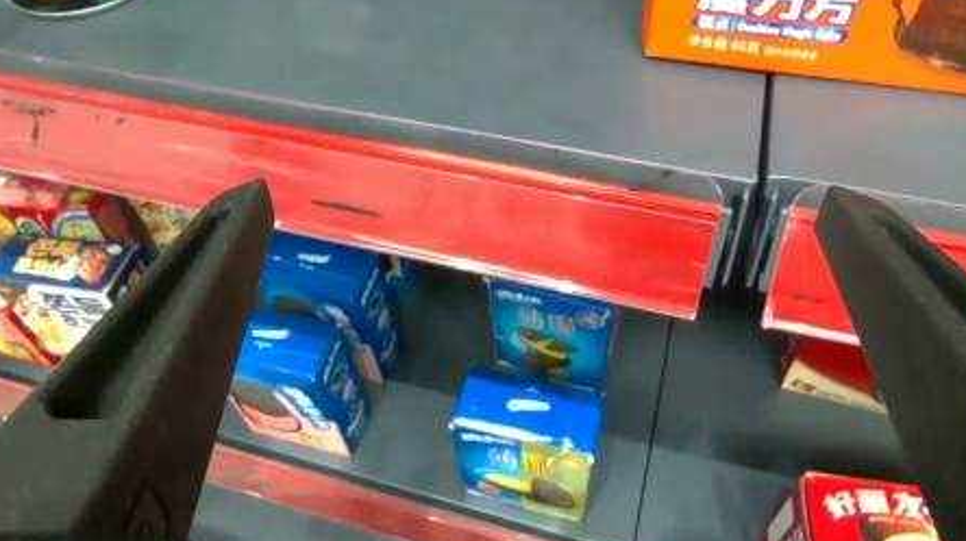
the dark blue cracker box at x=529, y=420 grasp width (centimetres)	10.0
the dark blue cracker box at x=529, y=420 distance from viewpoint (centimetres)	48.4
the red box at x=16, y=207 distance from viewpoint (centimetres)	64.5
